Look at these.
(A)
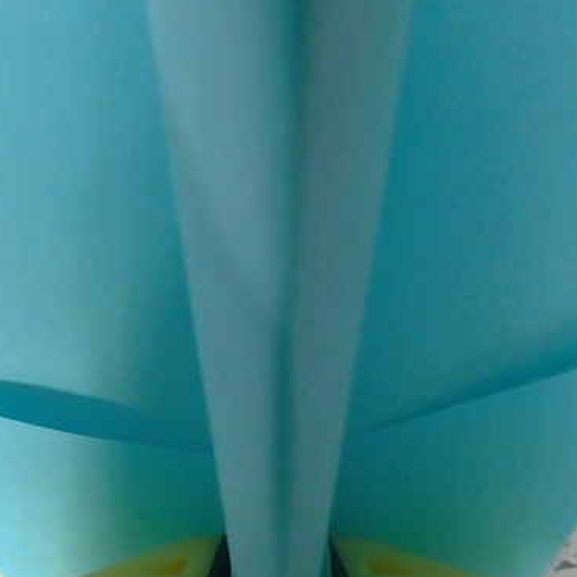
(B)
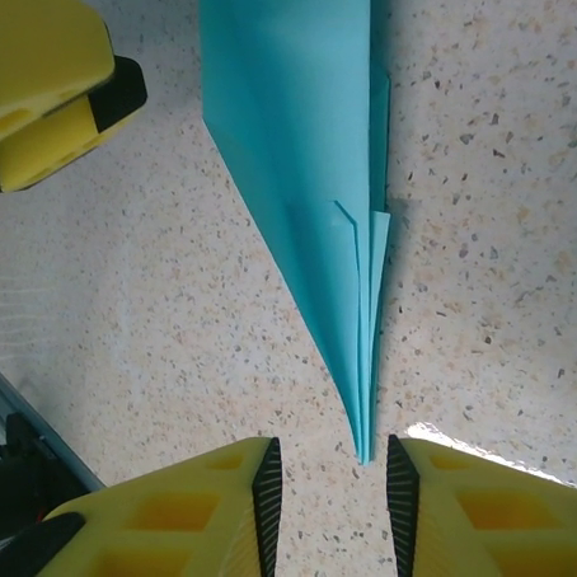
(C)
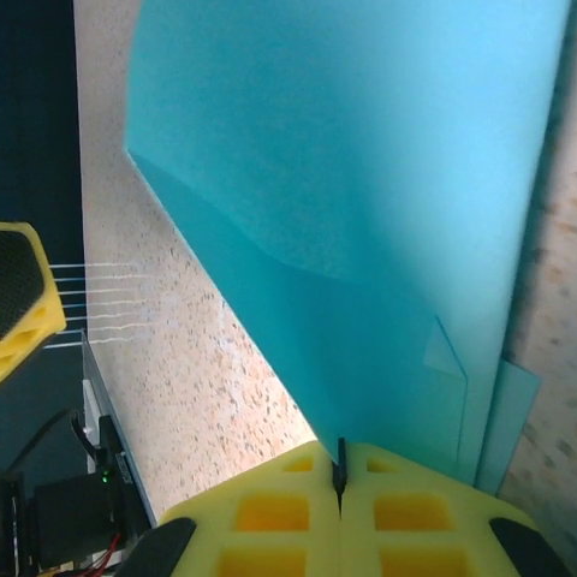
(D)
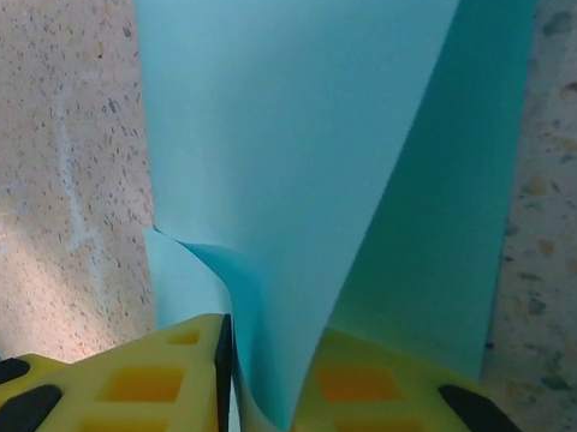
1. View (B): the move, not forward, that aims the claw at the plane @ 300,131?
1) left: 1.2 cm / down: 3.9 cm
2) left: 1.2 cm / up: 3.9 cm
2)
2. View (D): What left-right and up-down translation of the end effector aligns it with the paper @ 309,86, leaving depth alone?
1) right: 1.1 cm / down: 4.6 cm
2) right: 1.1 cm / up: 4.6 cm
2)
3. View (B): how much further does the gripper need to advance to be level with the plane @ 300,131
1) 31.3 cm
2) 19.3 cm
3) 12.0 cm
3)
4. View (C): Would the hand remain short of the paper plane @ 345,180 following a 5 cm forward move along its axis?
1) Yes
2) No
2)
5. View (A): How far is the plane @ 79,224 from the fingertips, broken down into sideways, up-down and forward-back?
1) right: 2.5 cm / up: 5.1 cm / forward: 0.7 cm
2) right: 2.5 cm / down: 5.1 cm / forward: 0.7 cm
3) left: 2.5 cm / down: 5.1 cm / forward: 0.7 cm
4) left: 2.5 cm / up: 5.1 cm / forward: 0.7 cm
4)
